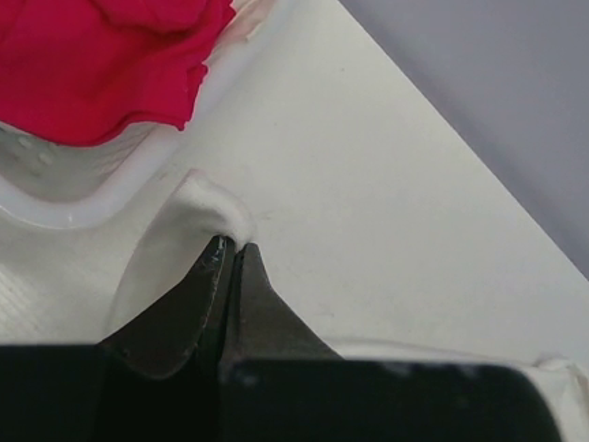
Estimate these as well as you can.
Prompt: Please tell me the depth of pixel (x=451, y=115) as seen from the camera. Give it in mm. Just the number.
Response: 522

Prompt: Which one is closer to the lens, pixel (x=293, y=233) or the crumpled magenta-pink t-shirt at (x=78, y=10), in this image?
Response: crumpled magenta-pink t-shirt at (x=78, y=10)

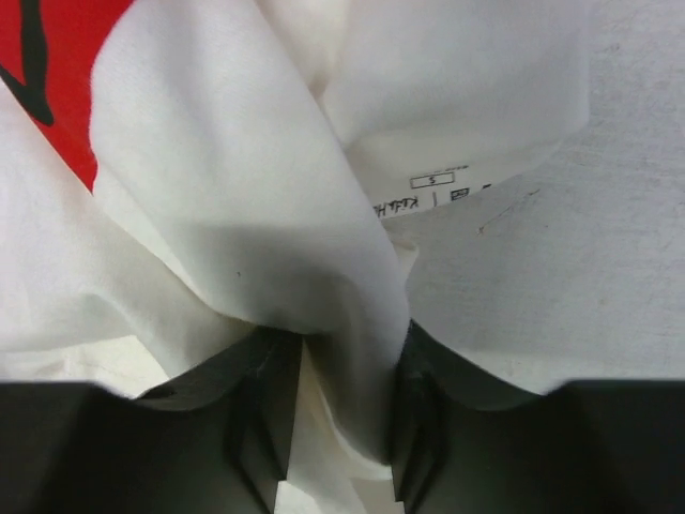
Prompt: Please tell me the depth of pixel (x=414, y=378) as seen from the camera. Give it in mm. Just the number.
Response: 84

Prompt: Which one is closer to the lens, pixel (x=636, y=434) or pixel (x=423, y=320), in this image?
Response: pixel (x=636, y=434)

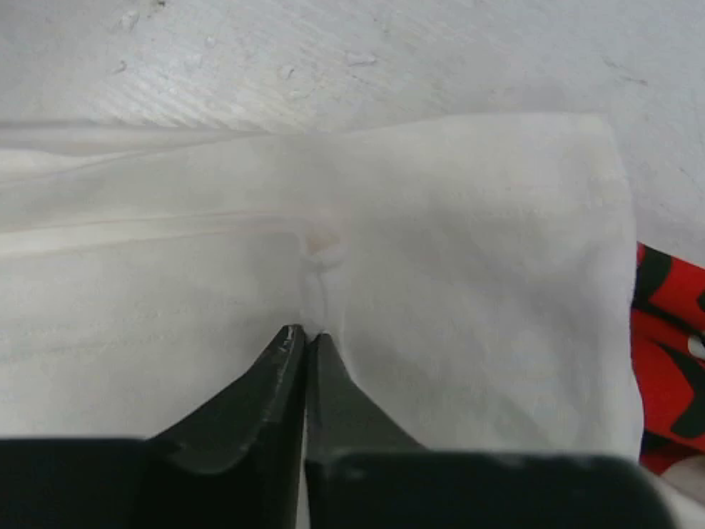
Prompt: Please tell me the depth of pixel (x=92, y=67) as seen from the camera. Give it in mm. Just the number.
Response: 155

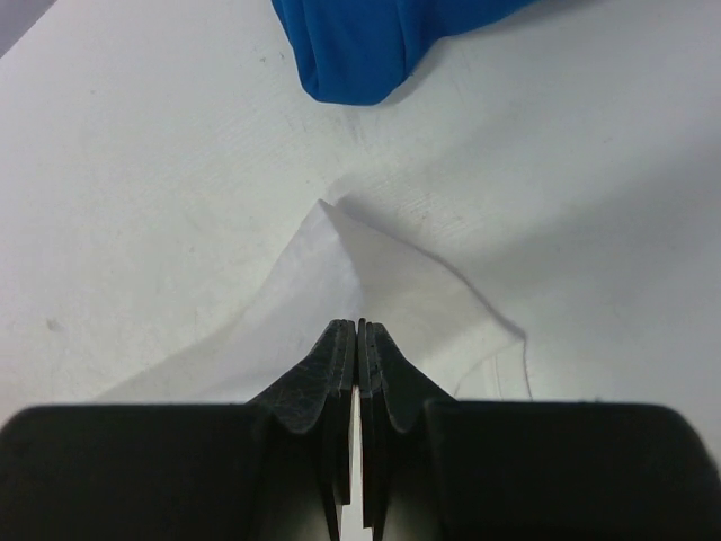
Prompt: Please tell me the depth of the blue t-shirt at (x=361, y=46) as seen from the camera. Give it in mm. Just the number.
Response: 281

